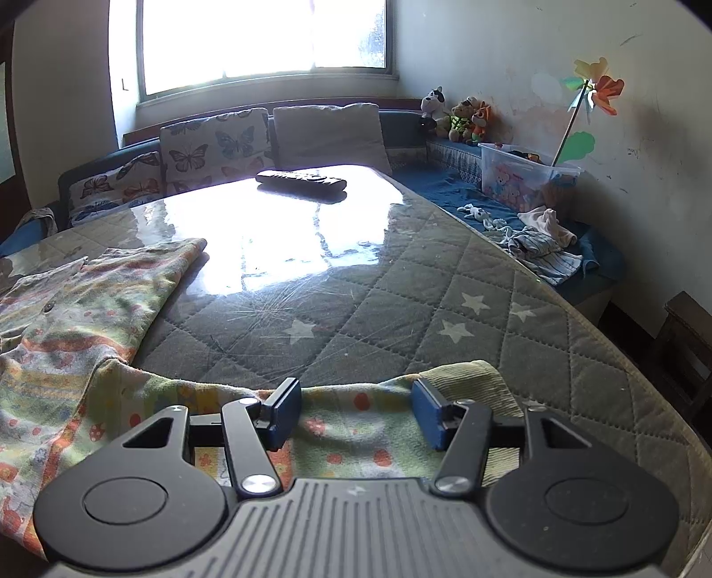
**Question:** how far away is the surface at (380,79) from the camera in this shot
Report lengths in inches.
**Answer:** Somewhere near 89.0 in.

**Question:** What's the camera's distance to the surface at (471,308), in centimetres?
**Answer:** About 23.6 cm from the camera.

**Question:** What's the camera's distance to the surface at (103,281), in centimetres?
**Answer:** I'd say 26.9 cm.

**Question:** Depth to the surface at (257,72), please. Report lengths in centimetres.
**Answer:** The surface at (257,72) sits about 204.6 cm away.

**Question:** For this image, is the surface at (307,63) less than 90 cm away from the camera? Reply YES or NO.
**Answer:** NO.

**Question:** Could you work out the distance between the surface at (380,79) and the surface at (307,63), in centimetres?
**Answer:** Around 61.7 cm.

